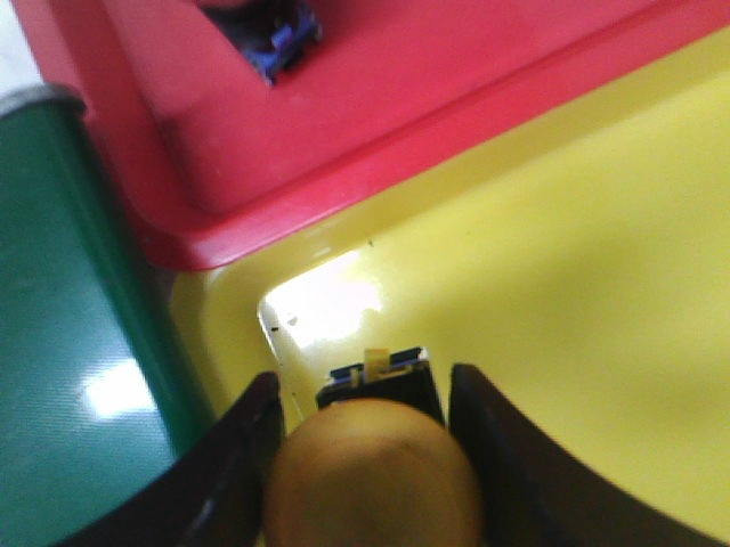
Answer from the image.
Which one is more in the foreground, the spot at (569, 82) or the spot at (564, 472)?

The spot at (564, 472).

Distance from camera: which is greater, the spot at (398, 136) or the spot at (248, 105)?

I think the spot at (248, 105).

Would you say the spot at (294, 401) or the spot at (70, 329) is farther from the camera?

The spot at (294, 401), I'd say.

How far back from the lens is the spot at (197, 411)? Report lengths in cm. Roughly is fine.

That's 17cm.

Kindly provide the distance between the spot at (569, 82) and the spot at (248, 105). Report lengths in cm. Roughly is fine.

approx 12cm

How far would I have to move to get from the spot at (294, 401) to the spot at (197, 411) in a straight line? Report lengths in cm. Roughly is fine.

roughly 6cm

